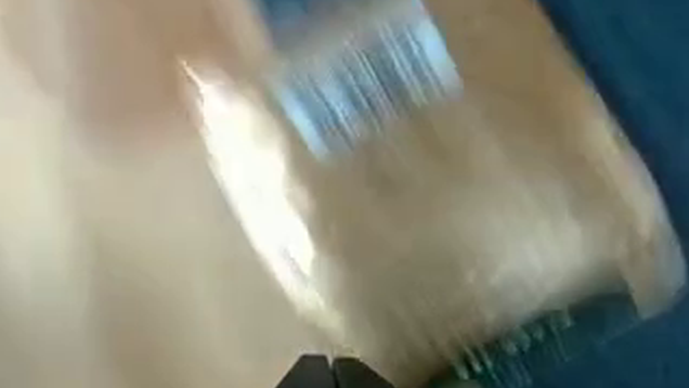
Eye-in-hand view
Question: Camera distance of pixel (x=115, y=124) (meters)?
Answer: It's about 0.152 metres away.

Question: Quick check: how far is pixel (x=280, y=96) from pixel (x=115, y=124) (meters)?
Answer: Straight line: 0.038 metres.

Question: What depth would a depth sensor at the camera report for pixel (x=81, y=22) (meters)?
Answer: Pixel (x=81, y=22) sits about 0.158 metres away.

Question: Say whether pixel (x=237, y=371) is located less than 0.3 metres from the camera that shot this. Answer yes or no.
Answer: Yes.

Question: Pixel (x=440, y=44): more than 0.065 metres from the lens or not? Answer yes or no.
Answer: Yes.

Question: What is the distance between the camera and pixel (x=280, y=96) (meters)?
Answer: It's roughly 0.145 metres from the lens.

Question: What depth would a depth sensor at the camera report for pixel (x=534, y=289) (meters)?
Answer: Estimated at 0.132 metres.

